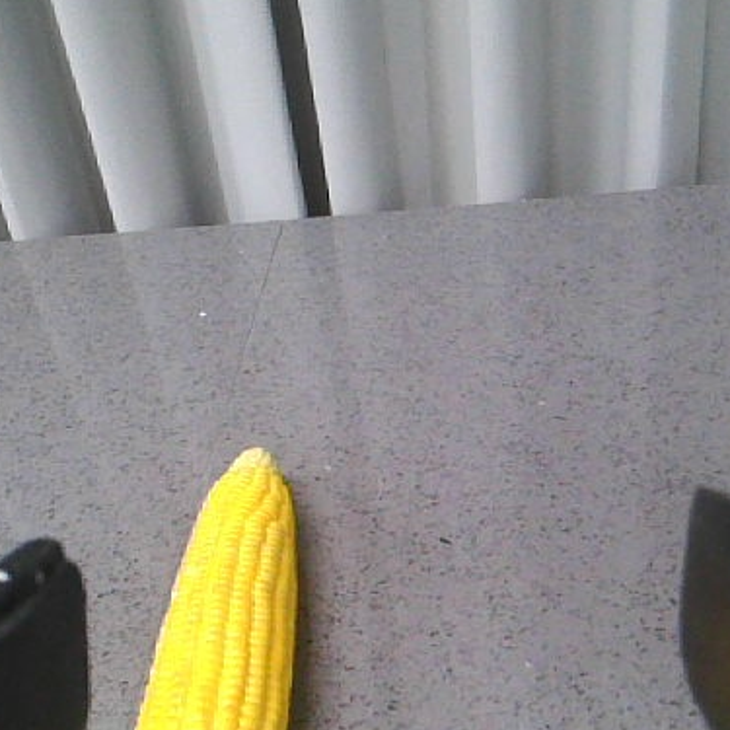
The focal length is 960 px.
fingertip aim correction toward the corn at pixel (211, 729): 5.7 cm to the left, then 16.0 cm down
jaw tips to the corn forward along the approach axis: 15.3 cm
